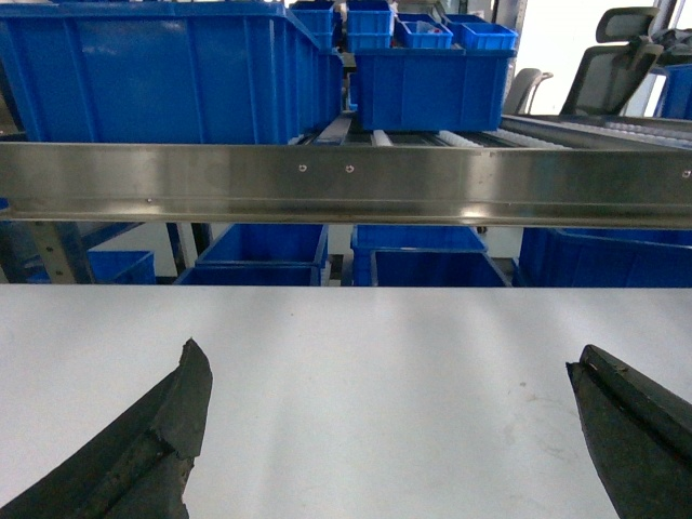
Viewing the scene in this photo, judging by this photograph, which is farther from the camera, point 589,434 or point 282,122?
point 282,122

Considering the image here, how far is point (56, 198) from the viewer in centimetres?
55.5

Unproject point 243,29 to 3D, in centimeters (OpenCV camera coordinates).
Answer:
(-12.3, -26.2, 47.4)

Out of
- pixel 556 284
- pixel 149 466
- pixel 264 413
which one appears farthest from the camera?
pixel 556 284

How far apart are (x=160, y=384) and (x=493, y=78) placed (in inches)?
40.12

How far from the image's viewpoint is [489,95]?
95.9 cm

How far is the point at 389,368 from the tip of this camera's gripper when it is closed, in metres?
0.37

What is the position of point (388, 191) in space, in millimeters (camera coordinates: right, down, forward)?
(40, -97, 545)

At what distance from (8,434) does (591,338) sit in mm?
600

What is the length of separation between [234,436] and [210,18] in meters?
0.43

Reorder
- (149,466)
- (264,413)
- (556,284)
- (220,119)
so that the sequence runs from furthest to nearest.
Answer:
(556,284) > (220,119) > (264,413) > (149,466)

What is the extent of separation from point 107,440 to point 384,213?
0.50 m

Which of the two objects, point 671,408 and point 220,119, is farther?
point 220,119

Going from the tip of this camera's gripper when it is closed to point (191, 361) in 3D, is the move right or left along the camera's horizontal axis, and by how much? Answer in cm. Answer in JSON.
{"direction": "left", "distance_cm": 4.4}

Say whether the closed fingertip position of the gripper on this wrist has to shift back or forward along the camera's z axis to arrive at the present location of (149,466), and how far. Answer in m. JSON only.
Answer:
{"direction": "back", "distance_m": 0.021}

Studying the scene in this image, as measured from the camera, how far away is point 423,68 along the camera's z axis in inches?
36.76

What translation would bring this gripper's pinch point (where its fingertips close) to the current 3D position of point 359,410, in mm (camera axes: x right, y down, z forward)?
(-6, 110, 309)

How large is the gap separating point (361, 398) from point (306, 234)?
1215 mm

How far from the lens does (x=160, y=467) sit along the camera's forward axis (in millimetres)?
82

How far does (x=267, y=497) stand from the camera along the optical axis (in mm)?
335

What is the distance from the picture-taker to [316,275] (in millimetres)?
1120

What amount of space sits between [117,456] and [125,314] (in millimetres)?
524

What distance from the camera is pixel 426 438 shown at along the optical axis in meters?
0.38

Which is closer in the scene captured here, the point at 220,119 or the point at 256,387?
the point at 256,387

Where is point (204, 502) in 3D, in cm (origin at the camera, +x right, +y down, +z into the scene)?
(-11.5, 17.8, 33.1)

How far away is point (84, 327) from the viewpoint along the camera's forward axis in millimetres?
515

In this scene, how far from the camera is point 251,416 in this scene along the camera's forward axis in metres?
0.40
